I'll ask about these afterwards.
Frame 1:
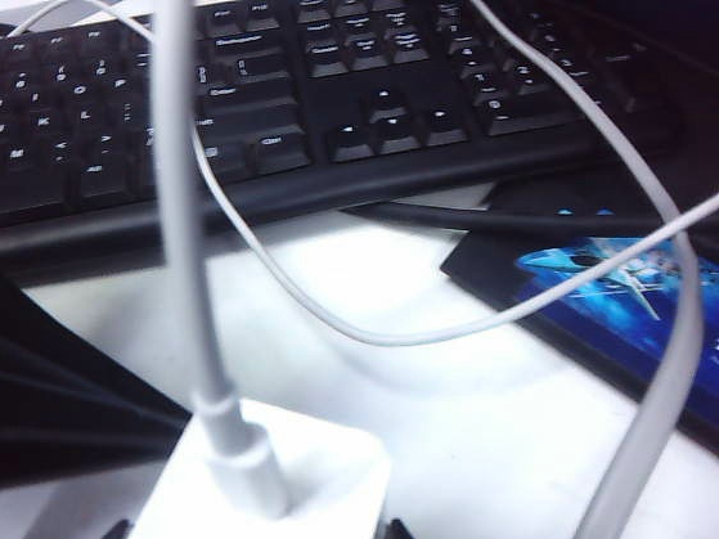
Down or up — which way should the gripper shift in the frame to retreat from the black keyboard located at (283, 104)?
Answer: Down.
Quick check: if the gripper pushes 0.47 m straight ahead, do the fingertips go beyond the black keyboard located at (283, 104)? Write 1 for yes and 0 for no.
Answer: 1
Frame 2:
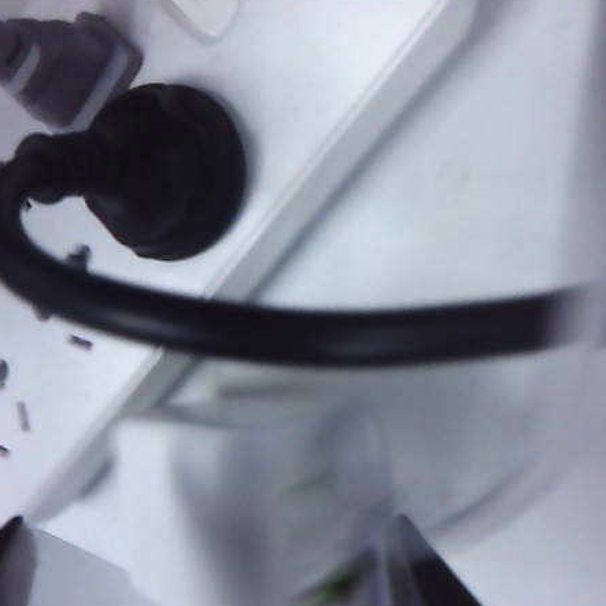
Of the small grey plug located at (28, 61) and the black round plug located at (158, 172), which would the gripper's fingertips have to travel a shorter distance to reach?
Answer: The black round plug.
